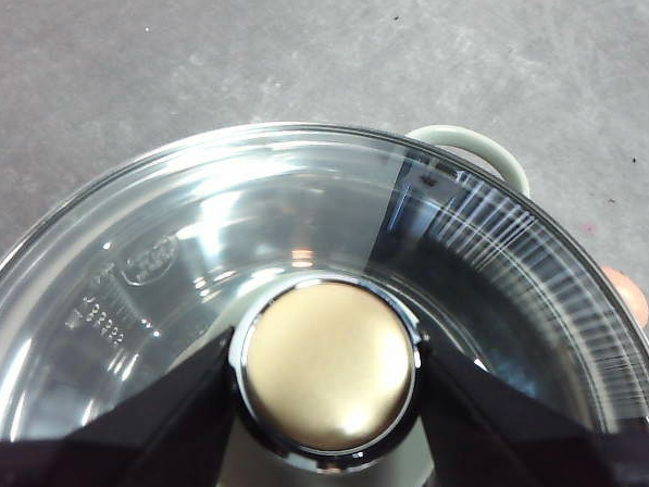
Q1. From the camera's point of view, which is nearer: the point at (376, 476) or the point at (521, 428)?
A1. The point at (521, 428).

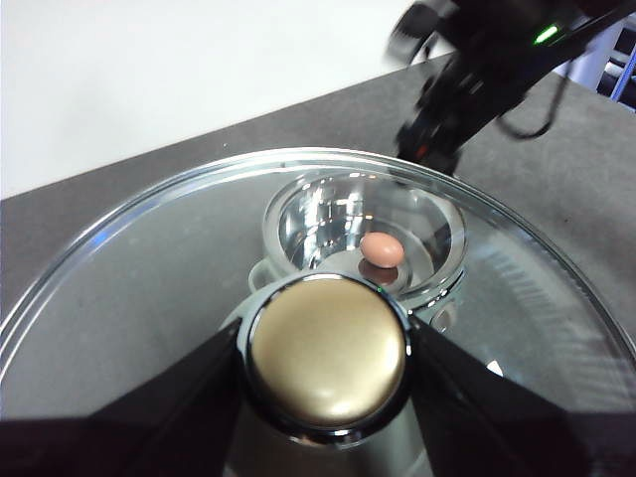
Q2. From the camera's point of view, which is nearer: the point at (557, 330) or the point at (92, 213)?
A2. The point at (557, 330).

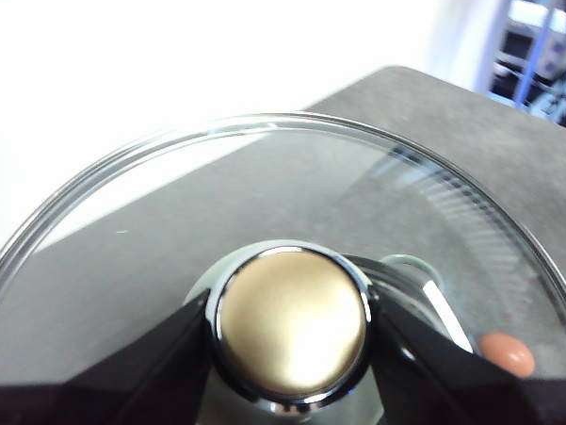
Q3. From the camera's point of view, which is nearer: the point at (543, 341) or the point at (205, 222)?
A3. The point at (543, 341).

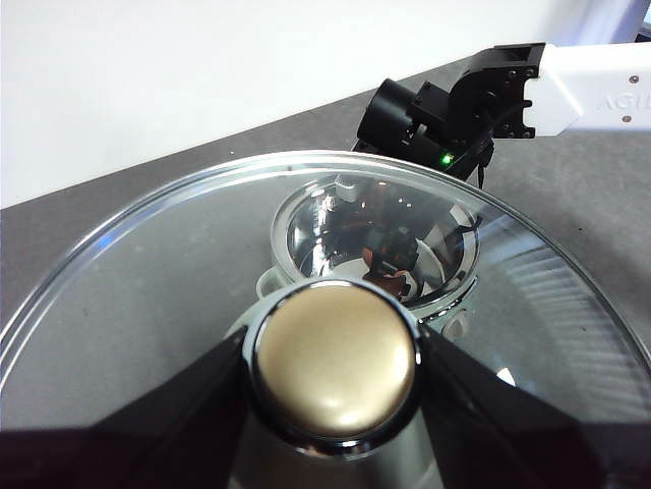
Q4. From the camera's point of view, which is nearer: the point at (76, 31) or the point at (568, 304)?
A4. The point at (568, 304).

